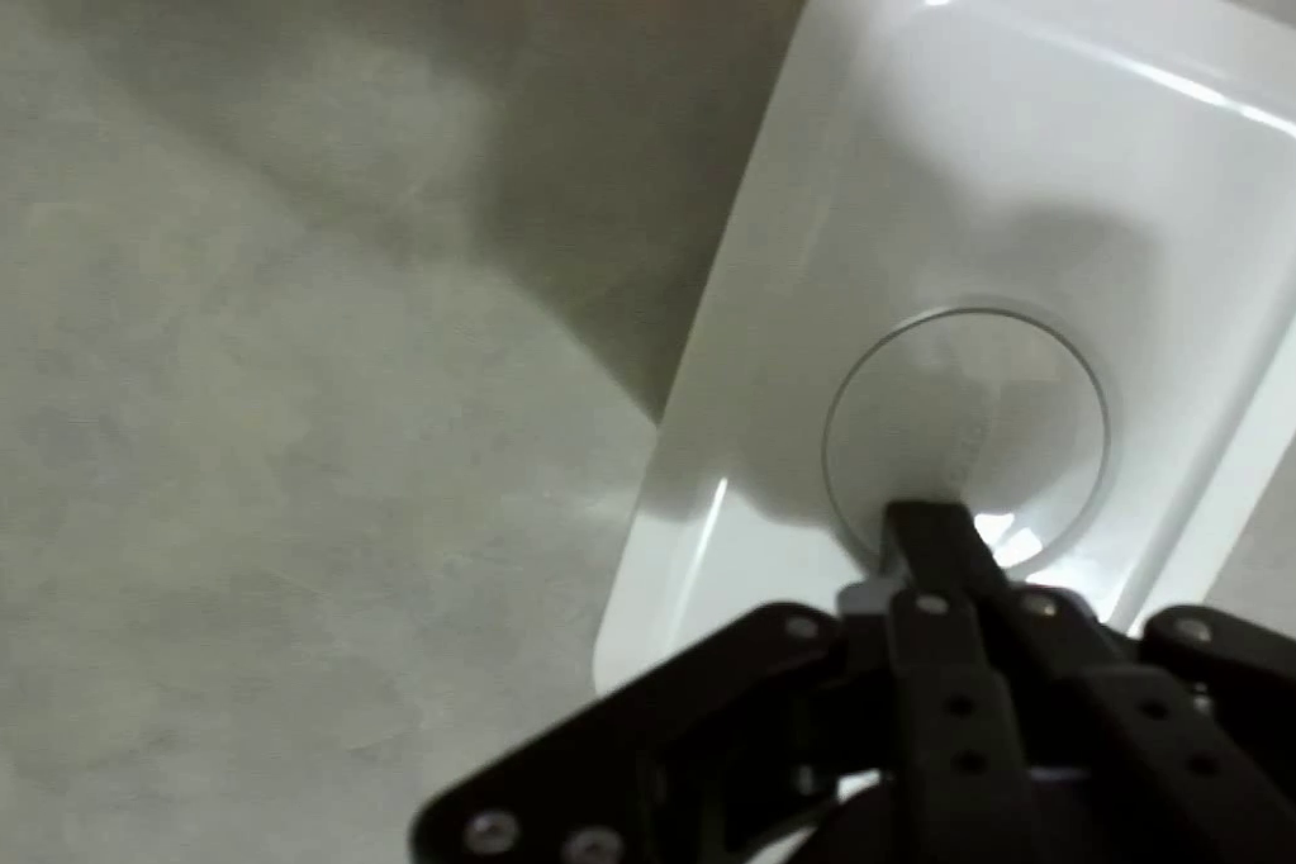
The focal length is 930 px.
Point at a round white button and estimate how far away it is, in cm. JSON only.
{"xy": [967, 413], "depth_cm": 18.0}
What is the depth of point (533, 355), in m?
0.322
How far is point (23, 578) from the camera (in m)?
0.346
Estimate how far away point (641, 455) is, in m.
0.334
